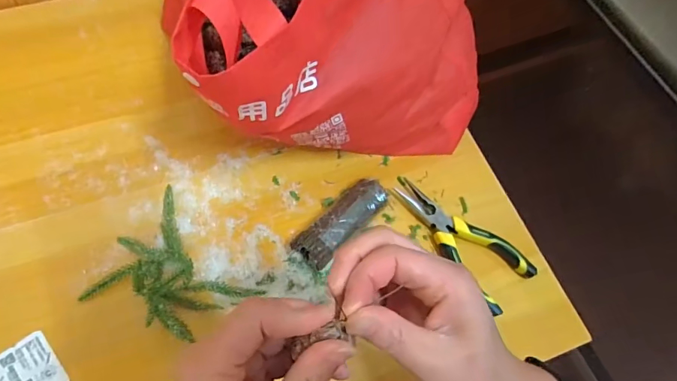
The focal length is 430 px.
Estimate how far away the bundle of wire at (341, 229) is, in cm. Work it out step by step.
Edges: (379, 182), (302, 260)
True span ≈ 10.9 cm
Span in pixels = √((379 − 302)² + (260 − 182)²) = 110 px
Depth = focal length × true span / span in pixels = 430 × 10.9 / 110 = 42.6 cm
